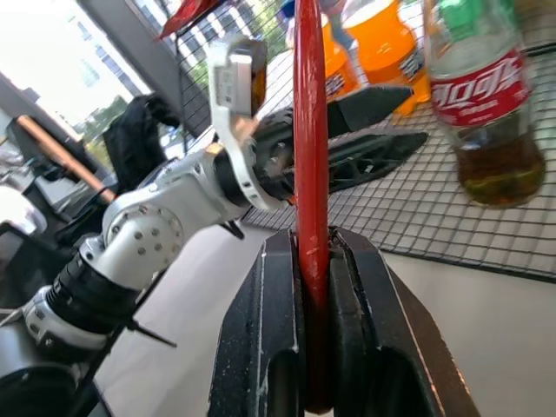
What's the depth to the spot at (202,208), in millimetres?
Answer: 250 millimetres
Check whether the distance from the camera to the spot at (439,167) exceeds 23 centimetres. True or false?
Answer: True
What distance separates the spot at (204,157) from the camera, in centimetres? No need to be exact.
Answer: 24 centimetres
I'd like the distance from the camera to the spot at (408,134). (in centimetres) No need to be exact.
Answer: 17 centimetres
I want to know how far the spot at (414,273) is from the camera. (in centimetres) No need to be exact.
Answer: 24 centimetres
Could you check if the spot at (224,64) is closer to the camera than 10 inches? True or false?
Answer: True
